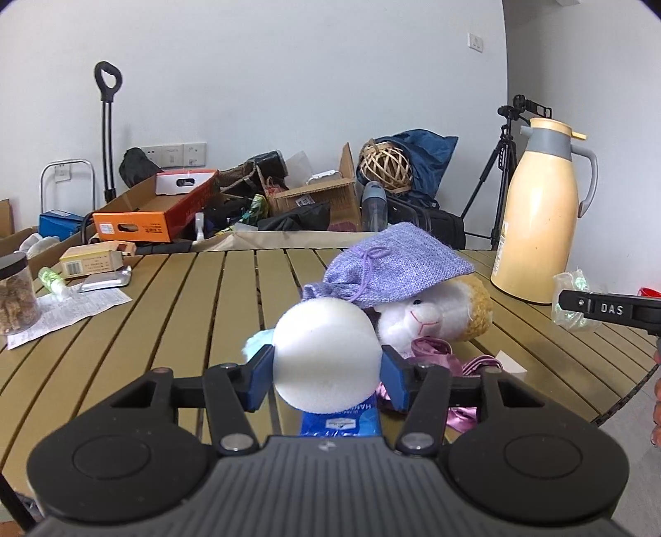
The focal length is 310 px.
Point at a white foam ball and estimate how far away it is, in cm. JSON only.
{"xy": [326, 355], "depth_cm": 13.4}
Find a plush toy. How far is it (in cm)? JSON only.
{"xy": [430, 316], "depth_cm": 21.7}
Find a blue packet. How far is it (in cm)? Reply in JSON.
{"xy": [343, 419], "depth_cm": 19.1}
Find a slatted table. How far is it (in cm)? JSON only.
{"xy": [186, 298], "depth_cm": 39.9}
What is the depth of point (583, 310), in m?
0.179
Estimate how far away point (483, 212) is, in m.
1.317
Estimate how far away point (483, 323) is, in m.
0.249
